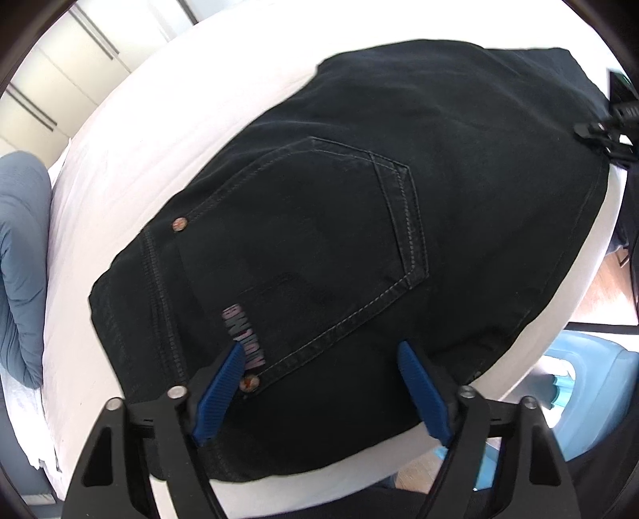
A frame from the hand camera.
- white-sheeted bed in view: Yes
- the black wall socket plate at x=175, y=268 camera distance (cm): No black wall socket plate in view
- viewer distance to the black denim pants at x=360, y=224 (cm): 13
